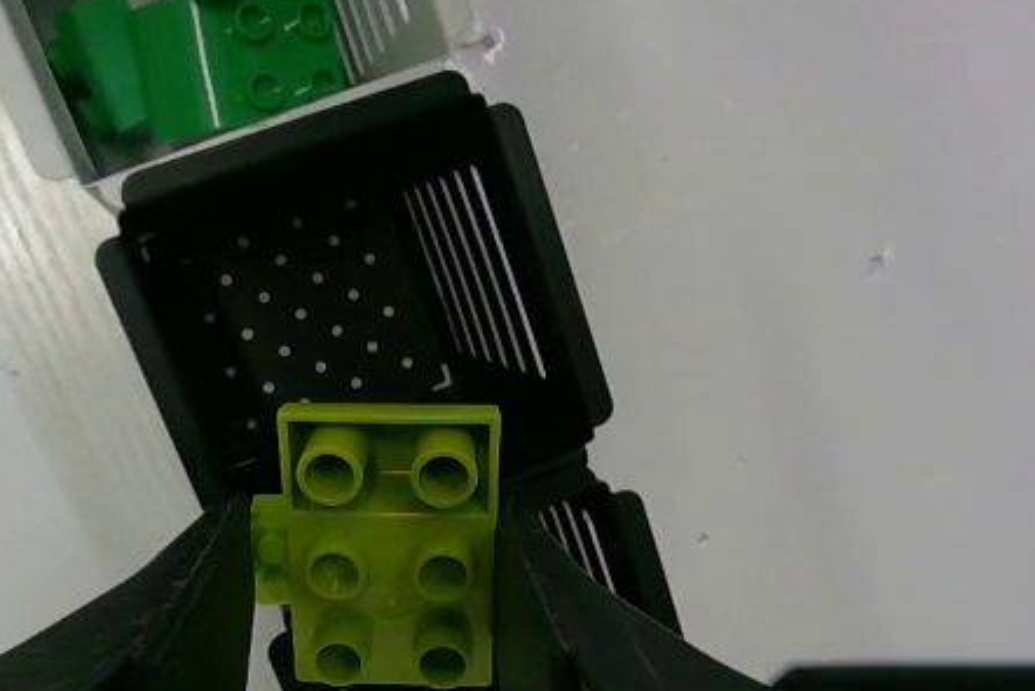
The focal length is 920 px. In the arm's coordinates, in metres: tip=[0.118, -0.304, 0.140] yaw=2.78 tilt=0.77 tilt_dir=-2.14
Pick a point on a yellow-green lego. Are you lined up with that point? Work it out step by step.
Yellow-green lego: pixel (375, 535)
Going straight down, the gripper lands at: (377, 531)
Offset right in the image ~ -0.002 m
Offset up in the image ~ 0.003 m
Image right, in the arm's axes = (cos(yaw), sin(yaw)) = (cos(2.78), sin(2.78)) = (-0.935, 0.354)
Image up, in the arm's axes = (-sin(yaw), cos(yaw)) = (-0.354, -0.935)
Move = offset right * image right + offset up * image up = -0.002 * (-0.935, 0.354) + 0.003 * (-0.354, -0.935) = (0.001, -0.004) m
New position = tip + move = (0.118, -0.304) + (0.001, -0.004) = (0.119, -0.308) m
Length of the move = sqrt(0.001**2 + (-0.004)**2) = 0.004 m
Lined up (within 0.02 m)? 0.004 < 0.02, so yes
